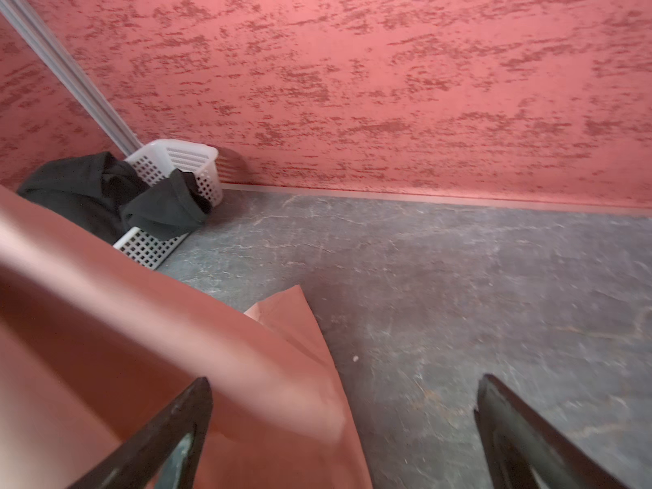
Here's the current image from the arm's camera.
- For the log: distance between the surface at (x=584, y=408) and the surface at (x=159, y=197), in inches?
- around 24.7 in
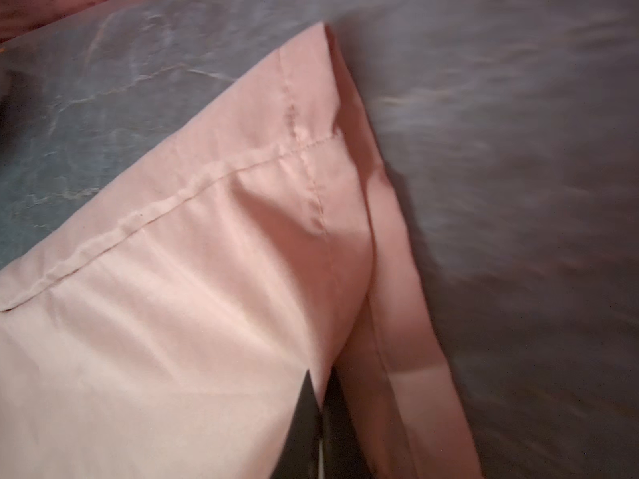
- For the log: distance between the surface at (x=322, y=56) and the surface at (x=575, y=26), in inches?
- around 3.1 in
